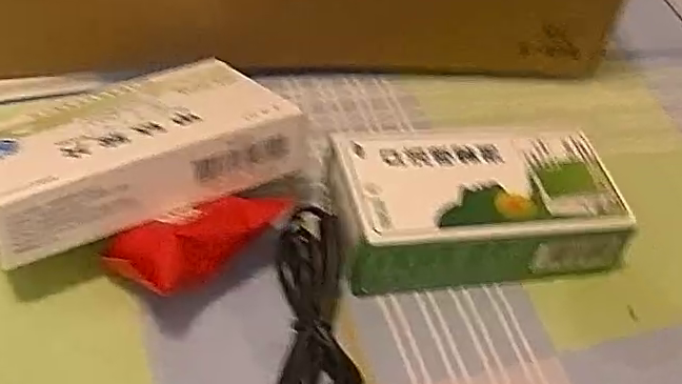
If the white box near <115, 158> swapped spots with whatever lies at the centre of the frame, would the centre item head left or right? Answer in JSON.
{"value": "left"}
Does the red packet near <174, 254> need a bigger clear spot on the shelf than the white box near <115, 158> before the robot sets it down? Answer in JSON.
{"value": "no"}
